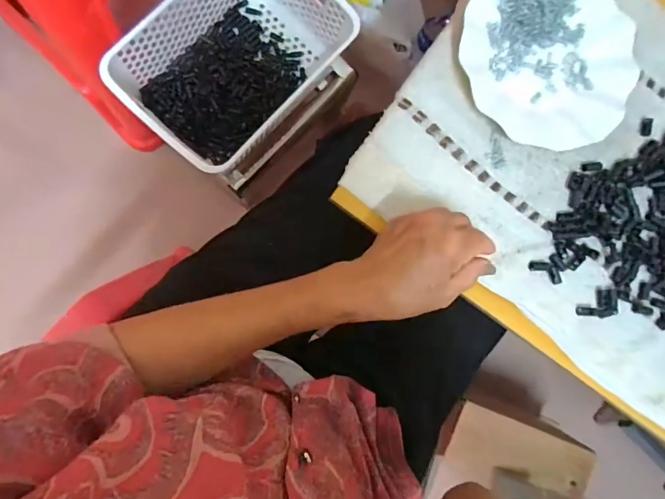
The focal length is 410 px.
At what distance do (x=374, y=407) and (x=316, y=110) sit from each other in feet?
1.581

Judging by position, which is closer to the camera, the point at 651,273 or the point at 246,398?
the point at 246,398

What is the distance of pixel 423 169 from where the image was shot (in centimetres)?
39.0

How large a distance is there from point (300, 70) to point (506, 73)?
361 millimetres

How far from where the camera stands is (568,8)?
0.404 metres

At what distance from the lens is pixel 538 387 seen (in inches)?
32.61

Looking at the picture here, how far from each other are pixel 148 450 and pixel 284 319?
12.1 centimetres

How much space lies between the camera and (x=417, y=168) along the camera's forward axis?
389mm

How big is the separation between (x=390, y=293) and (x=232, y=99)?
1.516 feet

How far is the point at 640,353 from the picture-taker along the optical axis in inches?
16.92

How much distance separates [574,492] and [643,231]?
0.535 metres

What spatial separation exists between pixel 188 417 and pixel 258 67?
0.558m

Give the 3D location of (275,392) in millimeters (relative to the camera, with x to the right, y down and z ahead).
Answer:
(-51, 126, 364)

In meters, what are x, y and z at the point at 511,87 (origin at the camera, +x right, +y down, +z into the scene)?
(0.177, -0.161, 0.399)

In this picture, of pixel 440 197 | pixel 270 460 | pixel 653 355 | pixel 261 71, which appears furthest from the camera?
pixel 261 71

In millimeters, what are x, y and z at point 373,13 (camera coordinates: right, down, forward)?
(82, -473, 805)

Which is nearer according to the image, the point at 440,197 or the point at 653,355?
the point at 440,197

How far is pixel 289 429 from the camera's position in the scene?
30.3cm

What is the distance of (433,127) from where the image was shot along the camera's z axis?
0.389 meters

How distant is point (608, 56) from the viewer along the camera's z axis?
0.407 meters

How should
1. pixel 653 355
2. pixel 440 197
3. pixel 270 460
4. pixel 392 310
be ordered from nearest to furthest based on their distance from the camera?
pixel 270 460
pixel 392 310
pixel 440 197
pixel 653 355

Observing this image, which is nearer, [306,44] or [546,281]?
[546,281]

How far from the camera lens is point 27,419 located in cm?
19.8
